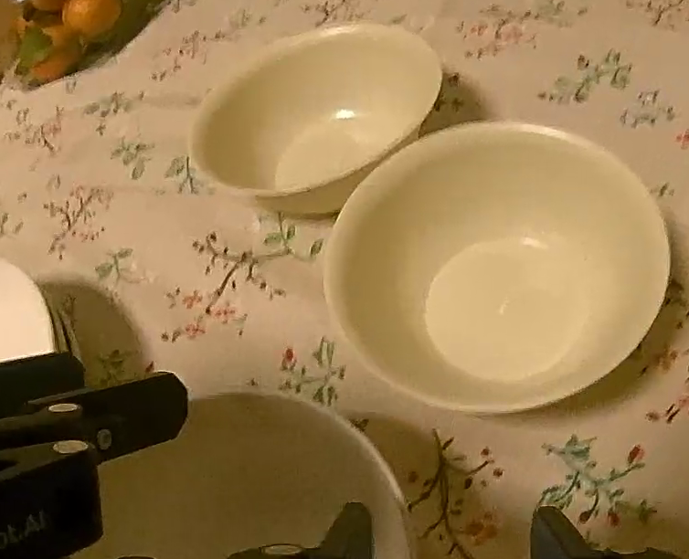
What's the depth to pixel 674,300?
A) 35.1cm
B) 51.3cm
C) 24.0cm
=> C) 24.0cm
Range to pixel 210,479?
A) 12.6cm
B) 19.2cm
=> B) 19.2cm
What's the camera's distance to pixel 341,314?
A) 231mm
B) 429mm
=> A) 231mm
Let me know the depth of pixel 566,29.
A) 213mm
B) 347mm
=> B) 347mm
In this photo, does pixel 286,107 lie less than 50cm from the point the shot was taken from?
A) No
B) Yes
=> B) Yes
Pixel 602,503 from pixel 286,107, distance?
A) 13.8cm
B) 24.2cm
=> B) 24.2cm
